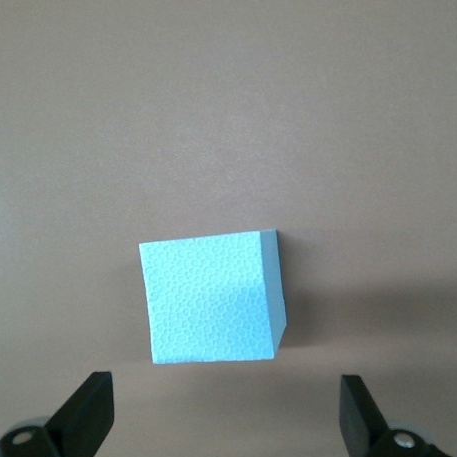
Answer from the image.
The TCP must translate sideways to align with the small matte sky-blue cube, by 0.008 metres left.
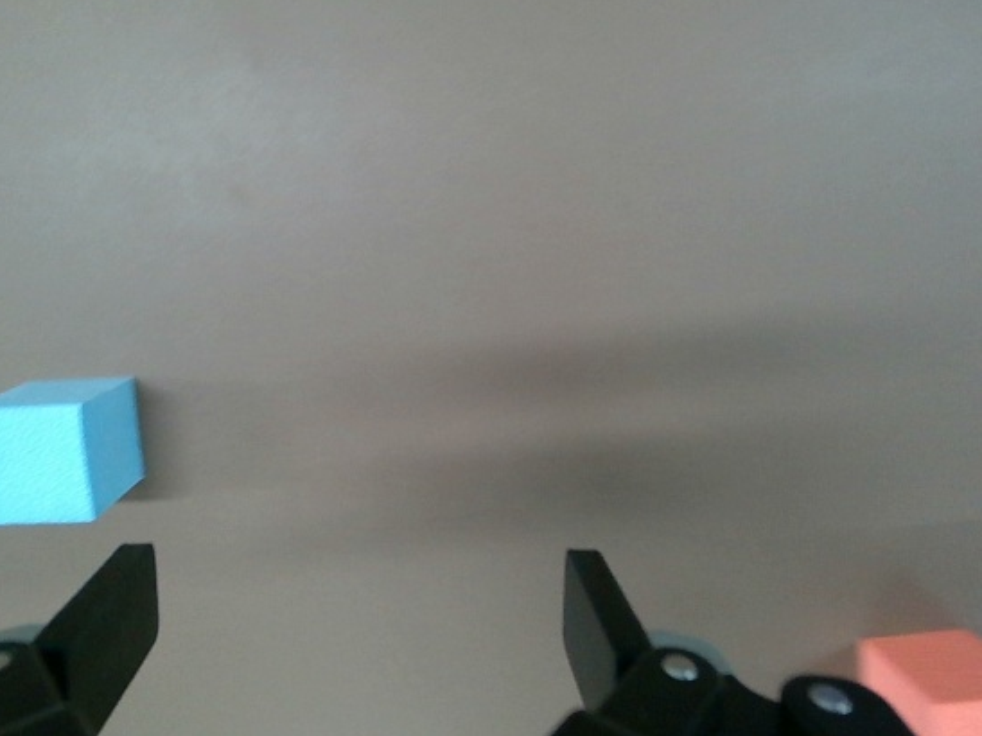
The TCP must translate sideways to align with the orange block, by 0.293 metres right.
